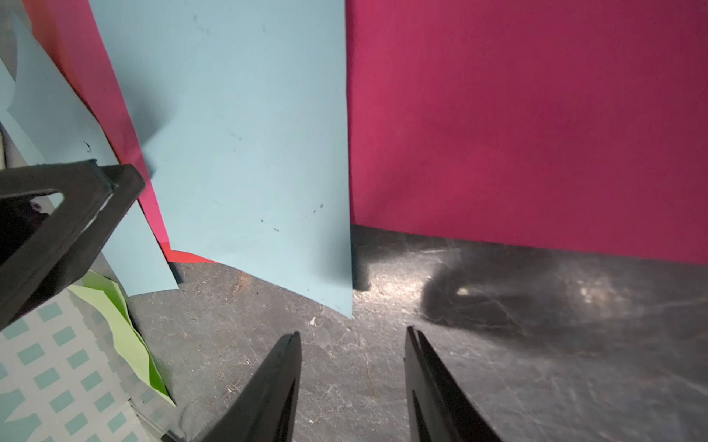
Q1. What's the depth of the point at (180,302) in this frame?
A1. Depth: 9.1 in.

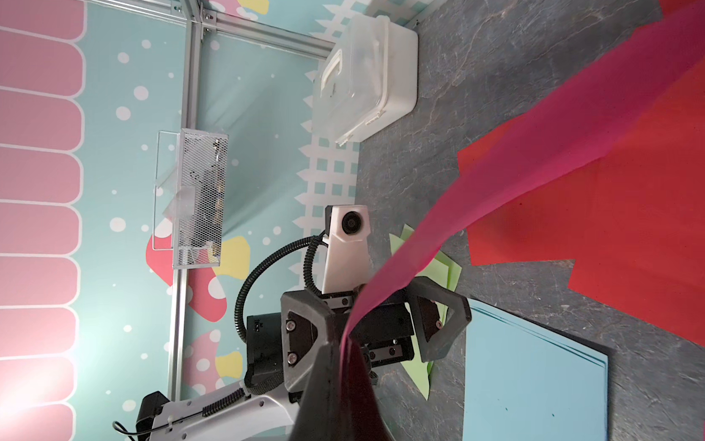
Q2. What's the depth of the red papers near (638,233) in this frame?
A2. Depth: 9.3 in.

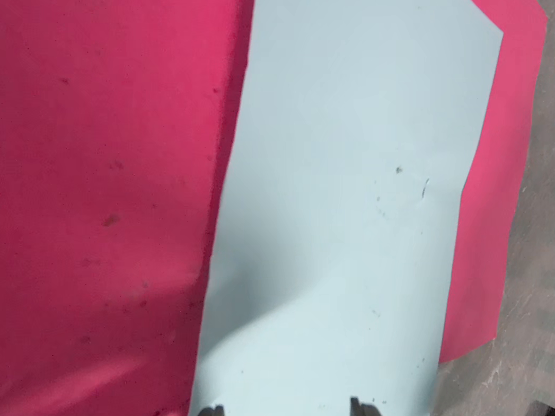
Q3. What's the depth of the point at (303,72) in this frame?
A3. Depth: 4.4 in.

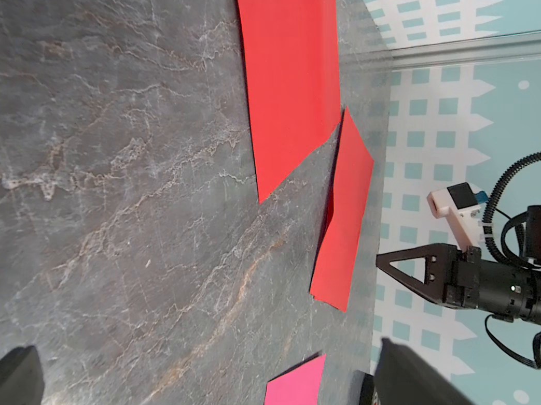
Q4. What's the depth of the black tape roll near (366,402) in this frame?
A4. Depth: 26.0 in.

